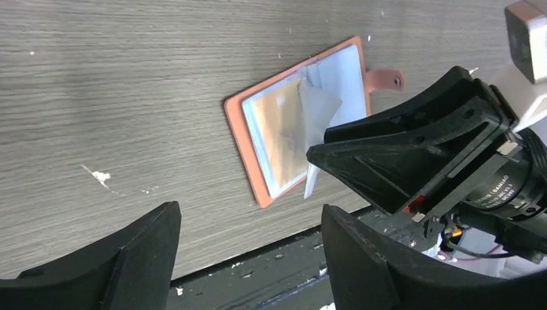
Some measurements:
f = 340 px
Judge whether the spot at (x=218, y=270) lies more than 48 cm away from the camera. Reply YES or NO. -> NO
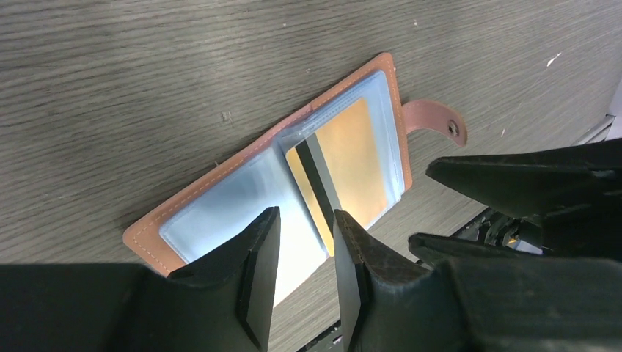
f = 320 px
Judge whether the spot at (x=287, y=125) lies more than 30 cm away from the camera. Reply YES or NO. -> NO
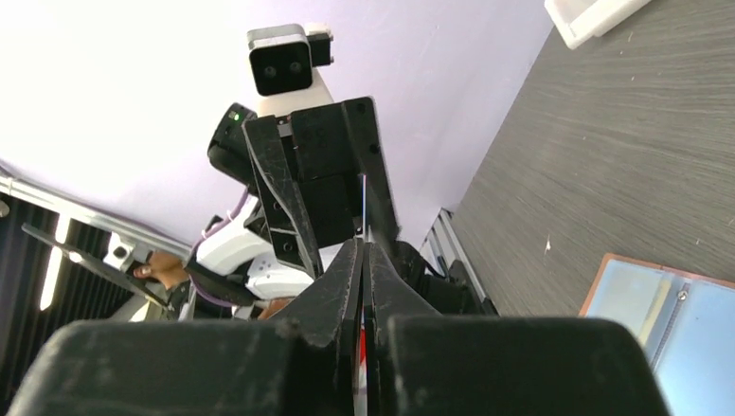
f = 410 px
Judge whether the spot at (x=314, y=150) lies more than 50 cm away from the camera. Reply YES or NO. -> NO
